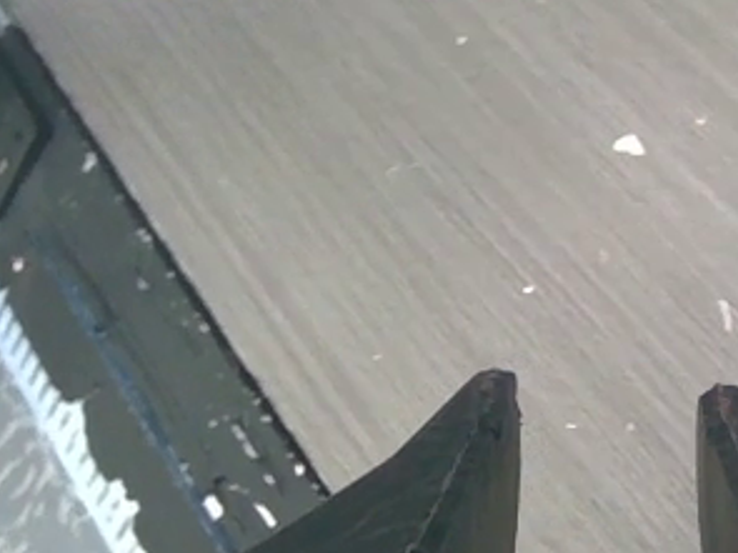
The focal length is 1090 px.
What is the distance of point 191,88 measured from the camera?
1.666ft

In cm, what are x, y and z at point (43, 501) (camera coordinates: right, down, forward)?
(-15.6, 11.2, 58.9)

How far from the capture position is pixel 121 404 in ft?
1.771

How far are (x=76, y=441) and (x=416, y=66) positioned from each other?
271 millimetres

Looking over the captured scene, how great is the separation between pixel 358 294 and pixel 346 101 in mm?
76

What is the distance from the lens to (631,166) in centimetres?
34.6

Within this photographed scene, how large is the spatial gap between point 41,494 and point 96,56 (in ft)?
0.715

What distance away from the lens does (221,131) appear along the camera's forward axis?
0.493 m

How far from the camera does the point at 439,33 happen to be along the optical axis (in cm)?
40.5

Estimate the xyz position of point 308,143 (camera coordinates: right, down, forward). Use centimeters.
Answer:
(-2.1, -5.4, 45.4)

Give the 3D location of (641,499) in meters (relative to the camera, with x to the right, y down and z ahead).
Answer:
(0.089, 0.073, 0.345)

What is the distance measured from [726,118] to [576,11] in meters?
0.070

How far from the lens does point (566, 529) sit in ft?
1.204

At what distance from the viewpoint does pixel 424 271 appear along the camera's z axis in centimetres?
41.1

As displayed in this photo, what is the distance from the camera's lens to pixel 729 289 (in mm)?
321

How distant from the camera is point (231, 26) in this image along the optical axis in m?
0.489

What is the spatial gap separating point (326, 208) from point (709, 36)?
17.9 centimetres
